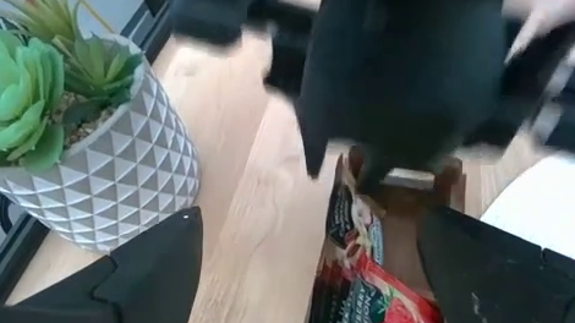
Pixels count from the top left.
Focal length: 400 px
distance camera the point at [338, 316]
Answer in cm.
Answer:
It's about 18.4 centimeters away.
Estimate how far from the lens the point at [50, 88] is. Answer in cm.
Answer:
Close to 21.5 centimeters.
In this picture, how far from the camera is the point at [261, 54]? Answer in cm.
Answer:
Around 42.5 centimeters.
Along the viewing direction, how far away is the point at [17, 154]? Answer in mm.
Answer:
Maybe 210 millimeters.
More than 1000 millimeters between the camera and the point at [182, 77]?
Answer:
no
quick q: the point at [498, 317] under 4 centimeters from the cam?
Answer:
no
